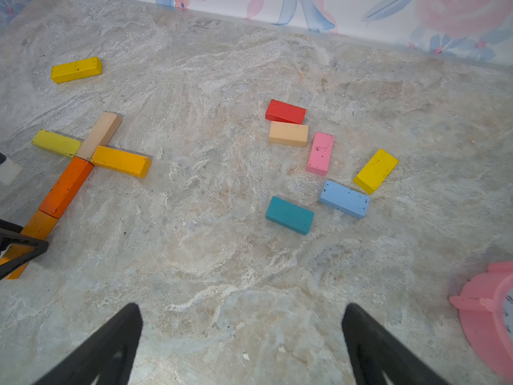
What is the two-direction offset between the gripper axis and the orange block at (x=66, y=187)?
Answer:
10.6 inches left and 2.0 inches down.
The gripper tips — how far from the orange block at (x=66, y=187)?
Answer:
Roughly 14.1 inches.
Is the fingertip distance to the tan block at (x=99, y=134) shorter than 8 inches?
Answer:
No.
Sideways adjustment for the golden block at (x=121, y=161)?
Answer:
7.6 inches left.
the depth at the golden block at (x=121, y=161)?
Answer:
Roughly 13.2 inches.
